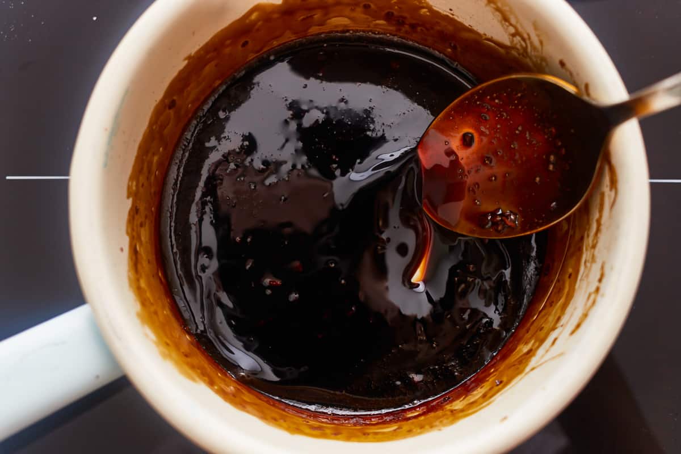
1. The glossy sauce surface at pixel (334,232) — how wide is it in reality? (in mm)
109 millimetres.
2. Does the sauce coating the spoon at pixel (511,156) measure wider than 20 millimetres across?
Yes.
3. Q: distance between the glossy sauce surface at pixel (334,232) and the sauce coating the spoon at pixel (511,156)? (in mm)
54 millimetres.
